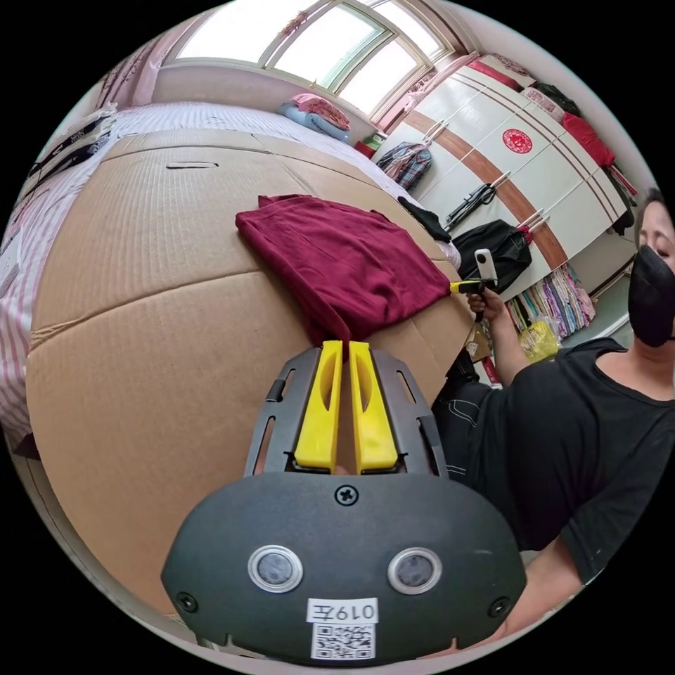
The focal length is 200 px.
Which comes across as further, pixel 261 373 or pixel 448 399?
pixel 448 399

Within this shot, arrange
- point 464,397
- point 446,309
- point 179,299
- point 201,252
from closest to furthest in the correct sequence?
point 179,299 → point 201,252 → point 464,397 → point 446,309

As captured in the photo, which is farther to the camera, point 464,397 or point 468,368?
point 468,368

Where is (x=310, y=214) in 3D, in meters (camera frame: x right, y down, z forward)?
(-0.070, -0.304, 0.406)

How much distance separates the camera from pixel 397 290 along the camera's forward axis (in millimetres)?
457

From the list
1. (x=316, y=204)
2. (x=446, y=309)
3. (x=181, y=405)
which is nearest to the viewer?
(x=181, y=405)

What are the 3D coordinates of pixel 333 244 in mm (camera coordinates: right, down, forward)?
(-14, -211, 392)

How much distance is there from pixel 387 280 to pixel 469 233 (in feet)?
9.140

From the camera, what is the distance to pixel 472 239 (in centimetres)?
214.5

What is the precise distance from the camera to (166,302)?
0.190m

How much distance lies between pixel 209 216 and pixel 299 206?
0.686ft

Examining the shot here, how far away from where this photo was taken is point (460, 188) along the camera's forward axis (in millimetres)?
2096

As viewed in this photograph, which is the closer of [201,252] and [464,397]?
[201,252]

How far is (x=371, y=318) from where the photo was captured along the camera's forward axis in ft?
1.117

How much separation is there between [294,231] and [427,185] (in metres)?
3.444

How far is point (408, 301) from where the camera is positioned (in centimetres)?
46.9

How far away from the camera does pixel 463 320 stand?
701 millimetres

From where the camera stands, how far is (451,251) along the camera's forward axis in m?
1.468

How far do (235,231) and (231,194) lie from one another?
15.5 centimetres

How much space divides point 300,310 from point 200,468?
0.247m

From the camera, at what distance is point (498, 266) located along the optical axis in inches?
78.40

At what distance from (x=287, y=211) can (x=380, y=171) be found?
7.455 ft

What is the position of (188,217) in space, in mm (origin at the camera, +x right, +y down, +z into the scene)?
(-277, -228, 252)
